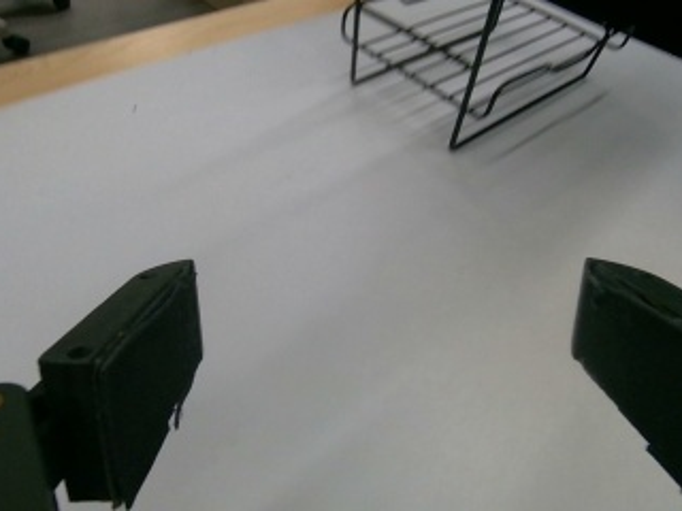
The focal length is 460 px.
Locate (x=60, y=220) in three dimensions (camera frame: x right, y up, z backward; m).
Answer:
(-0.159, 0.020, -0.260)

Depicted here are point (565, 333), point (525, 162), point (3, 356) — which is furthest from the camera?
point (525, 162)

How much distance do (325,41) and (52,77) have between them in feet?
0.766

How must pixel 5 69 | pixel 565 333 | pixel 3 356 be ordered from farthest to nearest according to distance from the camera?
pixel 5 69 > pixel 565 333 > pixel 3 356

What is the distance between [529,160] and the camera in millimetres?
333

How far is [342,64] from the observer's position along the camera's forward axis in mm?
399

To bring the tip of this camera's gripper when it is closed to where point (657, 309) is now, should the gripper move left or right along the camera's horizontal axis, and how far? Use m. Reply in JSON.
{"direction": "right", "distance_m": 0.042}

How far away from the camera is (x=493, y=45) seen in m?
0.446

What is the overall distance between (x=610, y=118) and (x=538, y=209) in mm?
150

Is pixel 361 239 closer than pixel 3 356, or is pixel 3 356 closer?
pixel 3 356

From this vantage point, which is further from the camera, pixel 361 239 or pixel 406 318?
pixel 361 239

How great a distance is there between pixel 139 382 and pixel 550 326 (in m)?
0.221

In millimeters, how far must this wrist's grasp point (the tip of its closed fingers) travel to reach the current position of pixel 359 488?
110

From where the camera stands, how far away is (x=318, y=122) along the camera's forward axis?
0.340 metres

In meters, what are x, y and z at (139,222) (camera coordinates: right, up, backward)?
(-0.115, 0.019, -0.263)

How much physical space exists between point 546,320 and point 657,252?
0.334 ft

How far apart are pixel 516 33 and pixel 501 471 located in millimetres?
435

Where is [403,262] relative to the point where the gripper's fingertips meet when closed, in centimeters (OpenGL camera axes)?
(2.6, 0.3, -14.6)

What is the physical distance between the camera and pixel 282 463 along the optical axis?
18.6 cm

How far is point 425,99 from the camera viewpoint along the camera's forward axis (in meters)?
0.375

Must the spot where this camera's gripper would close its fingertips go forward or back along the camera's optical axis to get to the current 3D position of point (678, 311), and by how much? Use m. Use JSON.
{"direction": "back", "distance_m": 0.041}

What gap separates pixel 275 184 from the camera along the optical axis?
0.964ft

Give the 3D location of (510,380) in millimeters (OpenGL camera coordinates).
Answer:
(80, -59, -219)

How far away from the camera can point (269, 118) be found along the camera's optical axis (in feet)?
1.113

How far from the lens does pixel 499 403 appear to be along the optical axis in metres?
0.211

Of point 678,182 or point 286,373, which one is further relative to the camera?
point 678,182

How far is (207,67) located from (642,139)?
1.159 feet
